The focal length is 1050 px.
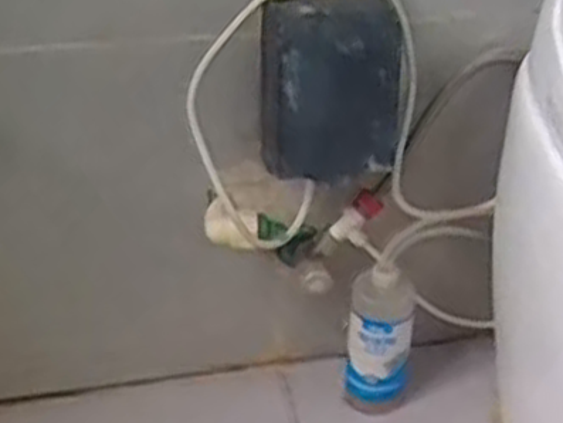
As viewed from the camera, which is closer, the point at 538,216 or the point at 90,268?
the point at 538,216

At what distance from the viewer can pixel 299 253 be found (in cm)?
102.5

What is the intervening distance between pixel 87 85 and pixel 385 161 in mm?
261

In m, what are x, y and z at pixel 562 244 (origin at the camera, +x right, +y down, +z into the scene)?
(0.211, 0.025, 0.785)

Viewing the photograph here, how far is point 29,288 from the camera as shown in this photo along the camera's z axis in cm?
100.5

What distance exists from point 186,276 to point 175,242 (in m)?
0.048

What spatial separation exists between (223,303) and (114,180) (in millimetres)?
186

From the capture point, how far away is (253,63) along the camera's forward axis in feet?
3.044

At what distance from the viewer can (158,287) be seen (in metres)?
1.013

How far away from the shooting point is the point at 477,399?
3.663ft

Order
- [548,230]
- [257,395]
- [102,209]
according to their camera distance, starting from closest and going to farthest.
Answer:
[548,230]
[102,209]
[257,395]

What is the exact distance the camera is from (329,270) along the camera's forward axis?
1.039 meters

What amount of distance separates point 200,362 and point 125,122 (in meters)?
0.317

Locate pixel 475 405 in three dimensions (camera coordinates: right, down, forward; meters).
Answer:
(0.207, 0.206, 1.109)

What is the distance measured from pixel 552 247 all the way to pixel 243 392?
392 millimetres

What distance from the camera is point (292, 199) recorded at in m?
0.992

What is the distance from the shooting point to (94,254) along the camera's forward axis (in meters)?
0.985

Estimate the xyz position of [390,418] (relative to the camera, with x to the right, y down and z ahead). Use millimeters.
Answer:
(114, 215, 1086)

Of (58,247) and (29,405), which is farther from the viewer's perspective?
(29,405)

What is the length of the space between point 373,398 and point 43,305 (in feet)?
1.121

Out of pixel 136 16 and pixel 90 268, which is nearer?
pixel 136 16

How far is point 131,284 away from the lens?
1009 millimetres

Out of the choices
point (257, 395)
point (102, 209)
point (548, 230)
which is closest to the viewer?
point (548, 230)
